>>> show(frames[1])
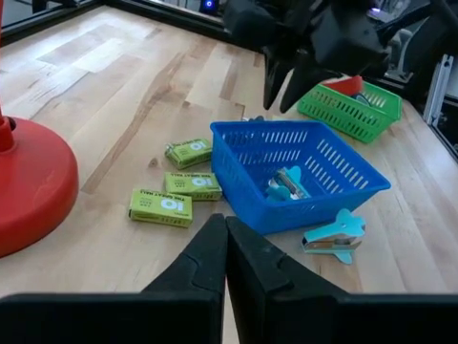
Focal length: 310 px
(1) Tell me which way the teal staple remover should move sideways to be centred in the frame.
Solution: left
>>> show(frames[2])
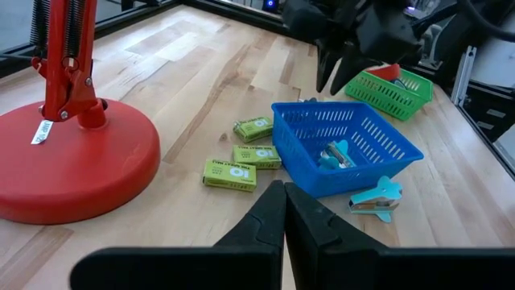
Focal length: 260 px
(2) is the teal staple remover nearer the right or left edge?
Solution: right
